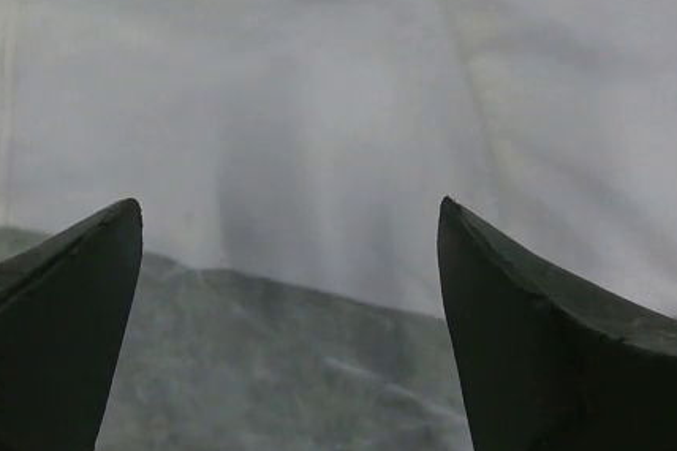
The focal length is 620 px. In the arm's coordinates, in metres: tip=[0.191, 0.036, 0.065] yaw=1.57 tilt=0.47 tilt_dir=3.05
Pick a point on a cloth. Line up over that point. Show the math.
Cloth: pixel (238, 60)
Going straight down, the gripper lands at: (285, 122)
Gap right in the image ≈ -0.015 m
Gap up in the image ≈ 0.021 m
Image right, in the arm's axes = (cos(yaw), sin(yaw)) = (cos(1.57), sin(1.57)) = (0.001, 1.000)
Image up, in the arm's axes = (-sin(yaw), cos(yaw)) = (-1.000, 0.001)
Move = gap right × image right + gap up × image up = -0.015 × (0.001, 1.000) + 0.021 × (-1.000, 0.001) = (-0.021, -0.015) m
Target = tip + move = (0.191, 0.036) + (-0.021, -0.015) = (0.170, 0.021) m
Length of the move = √((-0.021)² + (-0.015)²) = 0.026 m
Lined up before moving (within 0.02 m)? 0.026 ≥ 0.02, so no
